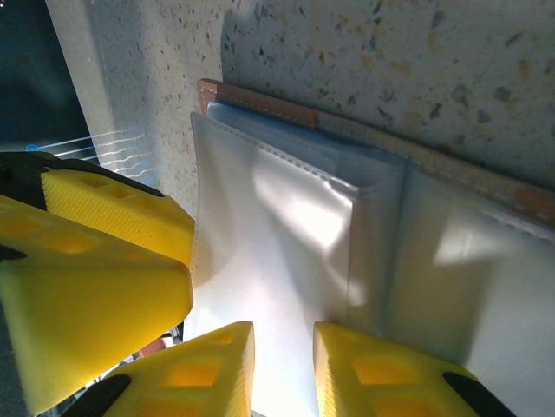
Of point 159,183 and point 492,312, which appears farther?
point 159,183

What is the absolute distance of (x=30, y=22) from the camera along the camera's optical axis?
0.515m

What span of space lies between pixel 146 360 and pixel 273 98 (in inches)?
2.70

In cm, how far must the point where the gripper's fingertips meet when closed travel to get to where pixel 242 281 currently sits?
3.2

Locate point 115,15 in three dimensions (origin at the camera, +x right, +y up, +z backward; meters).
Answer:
(-0.095, 0.115, -0.196)

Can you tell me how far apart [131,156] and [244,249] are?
239mm

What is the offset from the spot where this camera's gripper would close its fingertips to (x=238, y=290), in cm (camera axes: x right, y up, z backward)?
(-1.6, 0.6, -3.1)

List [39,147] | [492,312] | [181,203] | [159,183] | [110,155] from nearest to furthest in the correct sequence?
[492,312], [181,203], [159,183], [110,155], [39,147]

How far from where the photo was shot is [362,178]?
0.065 metres

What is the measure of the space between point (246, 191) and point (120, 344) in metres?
0.050

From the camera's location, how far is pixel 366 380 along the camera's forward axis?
69mm

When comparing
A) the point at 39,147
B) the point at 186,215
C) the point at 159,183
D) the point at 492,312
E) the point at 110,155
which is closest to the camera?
the point at 492,312

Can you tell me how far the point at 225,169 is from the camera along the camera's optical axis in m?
0.101

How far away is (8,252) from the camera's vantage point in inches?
2.66

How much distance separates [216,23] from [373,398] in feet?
0.358

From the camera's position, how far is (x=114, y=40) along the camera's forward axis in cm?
21.7

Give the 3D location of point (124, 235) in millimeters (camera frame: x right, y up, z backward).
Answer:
(-51, -8, -111)

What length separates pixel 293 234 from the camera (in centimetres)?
8.8

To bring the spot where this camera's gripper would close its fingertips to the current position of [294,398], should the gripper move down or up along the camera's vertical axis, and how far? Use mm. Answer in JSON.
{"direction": "down", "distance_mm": 36}

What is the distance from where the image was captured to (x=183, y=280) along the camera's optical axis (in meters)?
0.088

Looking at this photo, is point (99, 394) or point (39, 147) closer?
point (99, 394)

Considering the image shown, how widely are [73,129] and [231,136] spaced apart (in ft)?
2.054

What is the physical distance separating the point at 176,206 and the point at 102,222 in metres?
0.025

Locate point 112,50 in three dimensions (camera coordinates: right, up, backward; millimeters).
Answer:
(-116, 112, -234)

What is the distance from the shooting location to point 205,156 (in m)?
0.106

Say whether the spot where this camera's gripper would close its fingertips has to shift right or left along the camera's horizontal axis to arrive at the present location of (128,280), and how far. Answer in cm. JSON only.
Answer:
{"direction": "left", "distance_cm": 3.6}

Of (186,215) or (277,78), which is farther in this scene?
(186,215)
